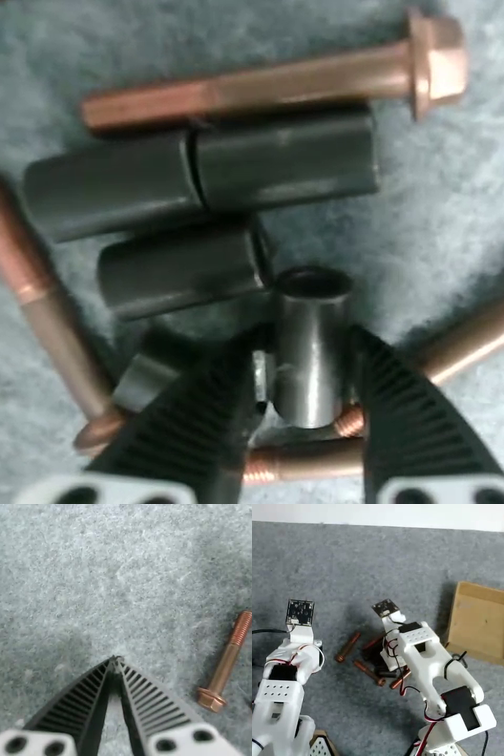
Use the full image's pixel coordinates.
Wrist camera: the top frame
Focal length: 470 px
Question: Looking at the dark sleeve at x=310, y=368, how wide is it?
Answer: 0.017m.

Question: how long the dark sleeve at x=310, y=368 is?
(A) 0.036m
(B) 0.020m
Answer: A

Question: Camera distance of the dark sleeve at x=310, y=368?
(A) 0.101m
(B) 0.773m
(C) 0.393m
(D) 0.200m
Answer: A

